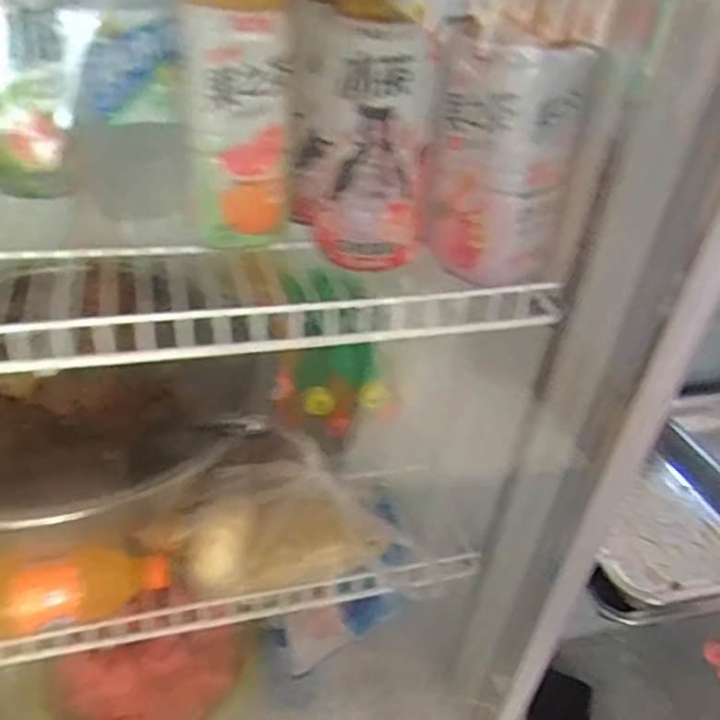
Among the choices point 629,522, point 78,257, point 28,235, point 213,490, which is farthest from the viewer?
point 629,522

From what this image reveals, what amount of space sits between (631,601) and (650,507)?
18.2cm

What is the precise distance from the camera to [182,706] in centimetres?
73.6

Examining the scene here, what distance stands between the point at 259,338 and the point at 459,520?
0.371 meters

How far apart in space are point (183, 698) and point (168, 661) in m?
0.043

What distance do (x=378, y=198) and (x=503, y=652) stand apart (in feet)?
2.197

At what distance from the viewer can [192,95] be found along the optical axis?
1.534 feet

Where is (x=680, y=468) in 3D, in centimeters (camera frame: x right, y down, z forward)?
(43.6, 14.7, 92.3)

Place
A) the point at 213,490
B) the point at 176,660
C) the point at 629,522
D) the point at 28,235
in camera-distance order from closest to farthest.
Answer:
the point at 28,235 < the point at 213,490 < the point at 176,660 < the point at 629,522

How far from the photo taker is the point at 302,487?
64.5 centimetres

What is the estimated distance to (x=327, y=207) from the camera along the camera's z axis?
0.508 metres

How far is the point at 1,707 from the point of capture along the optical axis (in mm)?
679

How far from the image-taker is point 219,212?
1.697ft

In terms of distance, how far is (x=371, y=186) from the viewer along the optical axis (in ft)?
1.594

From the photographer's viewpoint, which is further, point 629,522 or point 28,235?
point 629,522

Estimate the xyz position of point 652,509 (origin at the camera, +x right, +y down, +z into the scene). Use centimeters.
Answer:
(37.4, 19.1, 87.0)

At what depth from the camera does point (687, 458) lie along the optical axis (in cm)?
92.0

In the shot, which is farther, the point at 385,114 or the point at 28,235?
the point at 28,235

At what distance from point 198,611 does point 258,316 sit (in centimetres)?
30.3

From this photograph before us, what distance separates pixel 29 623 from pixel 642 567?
2.113 feet

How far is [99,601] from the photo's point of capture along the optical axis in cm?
58.5

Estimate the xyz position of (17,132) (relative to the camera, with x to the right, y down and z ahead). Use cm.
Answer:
(-27.7, -18.4, 55.0)

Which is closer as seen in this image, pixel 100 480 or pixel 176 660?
pixel 100 480
